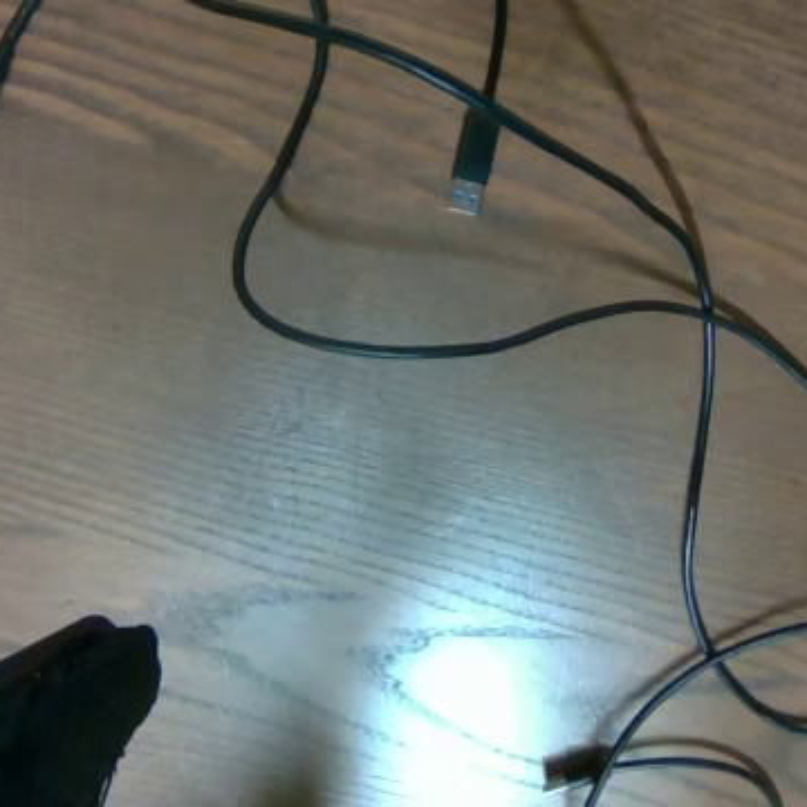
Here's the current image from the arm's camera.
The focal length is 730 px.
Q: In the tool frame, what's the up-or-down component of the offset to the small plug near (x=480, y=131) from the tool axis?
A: Up 4.1 cm.
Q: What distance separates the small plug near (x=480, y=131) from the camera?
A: Roughly 29.9 cm.
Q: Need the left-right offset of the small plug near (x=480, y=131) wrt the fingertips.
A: Left 0.5 cm.
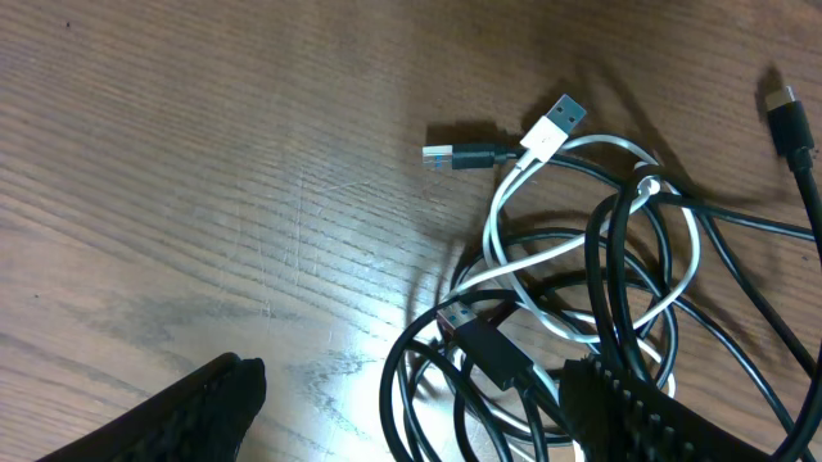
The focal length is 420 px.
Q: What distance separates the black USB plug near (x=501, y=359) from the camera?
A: Roughly 14.4 cm.
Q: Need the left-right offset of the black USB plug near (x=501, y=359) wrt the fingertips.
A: Right 3.1 cm.
